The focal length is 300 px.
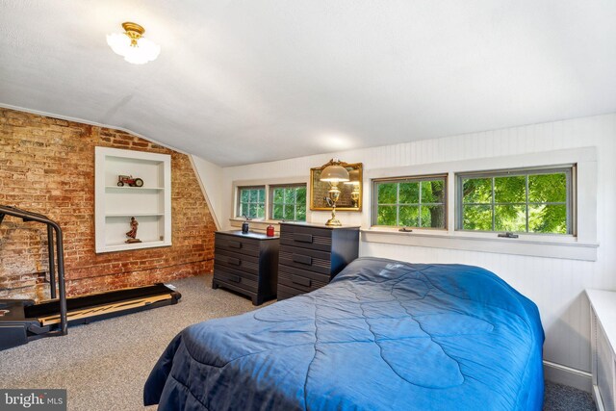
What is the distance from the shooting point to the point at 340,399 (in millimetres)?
1008

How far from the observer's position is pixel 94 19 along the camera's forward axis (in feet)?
6.37

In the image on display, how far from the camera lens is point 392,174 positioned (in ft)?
10.0

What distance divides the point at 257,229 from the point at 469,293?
3.24 m

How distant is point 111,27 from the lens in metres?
2.01

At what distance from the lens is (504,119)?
2.27 metres

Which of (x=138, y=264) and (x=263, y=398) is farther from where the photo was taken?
(x=138, y=264)

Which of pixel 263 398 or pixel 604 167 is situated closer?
pixel 263 398

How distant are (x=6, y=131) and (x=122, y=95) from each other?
1533mm

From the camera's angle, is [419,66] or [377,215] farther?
[377,215]

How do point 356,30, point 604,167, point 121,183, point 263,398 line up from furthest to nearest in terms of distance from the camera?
point 121,183 → point 604,167 → point 356,30 → point 263,398

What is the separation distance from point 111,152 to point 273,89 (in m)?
2.82

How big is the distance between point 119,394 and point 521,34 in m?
3.14

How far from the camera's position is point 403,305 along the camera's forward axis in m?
1.96

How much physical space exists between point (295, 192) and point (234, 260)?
1243mm

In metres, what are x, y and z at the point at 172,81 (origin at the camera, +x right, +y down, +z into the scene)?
(-1.20, -1.11, 2.66)

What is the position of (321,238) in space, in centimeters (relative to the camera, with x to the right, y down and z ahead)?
(14, 33, 301)

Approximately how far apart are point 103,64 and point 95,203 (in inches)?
82.6

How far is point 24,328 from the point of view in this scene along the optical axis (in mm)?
2512

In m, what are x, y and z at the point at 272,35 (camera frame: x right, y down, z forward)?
(-0.22, -1.05, 1.85)

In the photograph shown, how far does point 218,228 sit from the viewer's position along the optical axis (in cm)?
529

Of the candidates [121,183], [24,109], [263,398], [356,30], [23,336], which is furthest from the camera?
[121,183]

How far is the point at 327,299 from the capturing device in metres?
2.09
